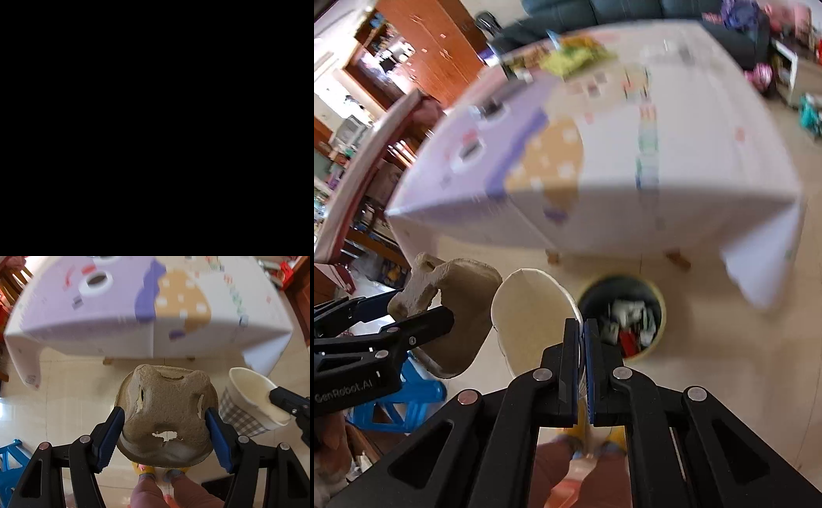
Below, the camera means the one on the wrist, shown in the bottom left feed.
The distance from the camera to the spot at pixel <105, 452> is 8.1 centimetres.
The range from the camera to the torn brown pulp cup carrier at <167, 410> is 9.9 centimetres.
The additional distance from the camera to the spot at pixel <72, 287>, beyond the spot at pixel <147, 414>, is 11.2 centimetres.
